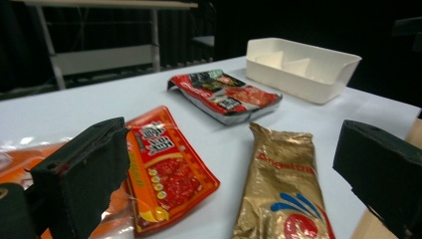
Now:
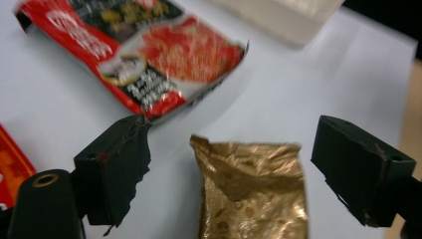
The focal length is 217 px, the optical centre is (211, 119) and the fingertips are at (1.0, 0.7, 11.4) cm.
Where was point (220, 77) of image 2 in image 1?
[266, 105]
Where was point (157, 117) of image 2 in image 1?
[233, 113]
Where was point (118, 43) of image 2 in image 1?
[213, 92]
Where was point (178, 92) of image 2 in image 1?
[244, 106]
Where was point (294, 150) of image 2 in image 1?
[308, 136]
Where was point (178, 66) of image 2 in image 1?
[244, 98]
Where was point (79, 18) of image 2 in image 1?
[192, 85]
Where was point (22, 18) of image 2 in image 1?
[169, 83]
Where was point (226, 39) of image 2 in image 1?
[268, 92]
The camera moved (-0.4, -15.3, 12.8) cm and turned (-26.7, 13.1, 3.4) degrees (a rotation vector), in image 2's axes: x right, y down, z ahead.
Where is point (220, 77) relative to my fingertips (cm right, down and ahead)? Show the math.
Match in image 1: (266, 105)
Lens distortion: small
Corrected for the turn = (266, 105) rotated by (26.7, -13.1, -3.4) degrees = (214, -9)
Parallax in y = -9 - 77 = -86 px
Pixels from centre = -9 - 119 = -128 px
Depth = (focal length * move down - pixels from centre * move ahead) / parallax = (217 * (-15.3) - (-128) * 12.8) / (-86) = (-3320.1 - (-1638.4)) / (-86) = -1681.7 / (-86) = 19.6 cm
Right of the camera = (x - centre x) * depth / focal length = (220 - 211) * 19.6 / 217 = 0.8 cm
Down from the camera = (y - centre y) * depth / focal length = (77 - 119) * 19.6 / 217 = -3.8 cm
From the fingertips = (right, down, depth) - fingertips = (0.8, -3.8, 19.6) - (1.0, 0.7, 11.4) = (-0.2, -4.5, 8.2) cm
Between the fingers? no
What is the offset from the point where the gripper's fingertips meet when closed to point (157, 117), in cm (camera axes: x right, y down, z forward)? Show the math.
Match in image 1: (233, 113)
Lens distortion: small
Corrected for the turn = (233, 113) rotated by (26.7, -13.1, -3.4) degrees = (178, 2)
Parallax in y = 2 - 117 = -115 px
Pixels from centre = 2 - 119 = -117 px
Depth = (focal length * move down - pixels from centre * move ahead) / parallax = (217 * (-15.3) - (-117) * 12.8) / (-115) = (-3320.1 - (-1497.6)) / (-115) = -1822.5 / (-115) = 15.8 cm
Right of the camera = (x - centre x) * depth / focal length = (157 - 211) * 15.8 / 217 = -3.9 cm
Down from the camera = (y - centre y) * depth / focal length = (117 - 119) * 15.8 / 217 = -0.1 cm
From the fingertips = (right, down, depth) - fingertips = (-3.9, -0.1, 15.8) - (1.0, 0.7, 11.4) = (-4.9, -0.8, 4.4) cm
Between the fingers? no
